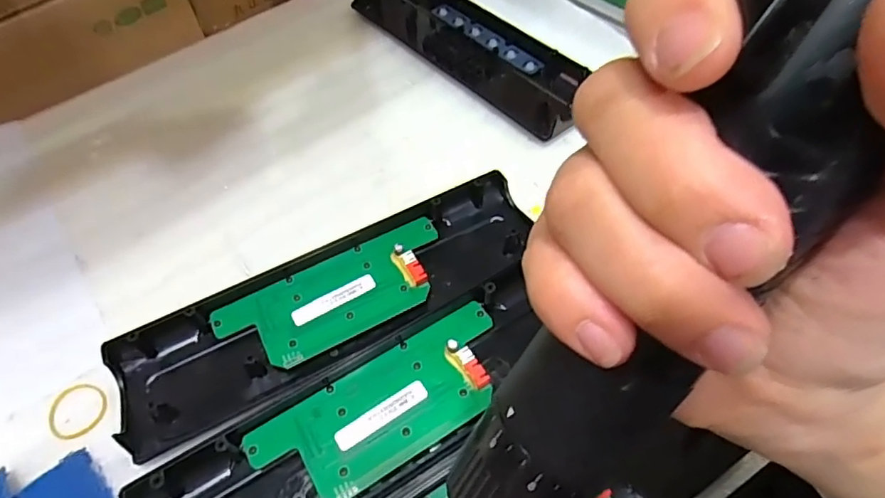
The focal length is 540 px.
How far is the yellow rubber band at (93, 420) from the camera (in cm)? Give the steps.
Edges: (48, 410), (107, 410)
Real span ≈ 3.1 cm
Span in pixels = 107 - 48 = 59 px
Distance = focal length × real span / span in pixels = 540 × 3.1 / 59 = 28.4 cm
